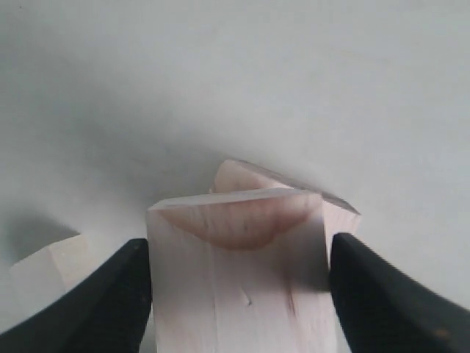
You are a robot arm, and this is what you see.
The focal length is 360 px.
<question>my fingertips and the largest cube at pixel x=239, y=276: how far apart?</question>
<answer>0.9 cm.</answer>
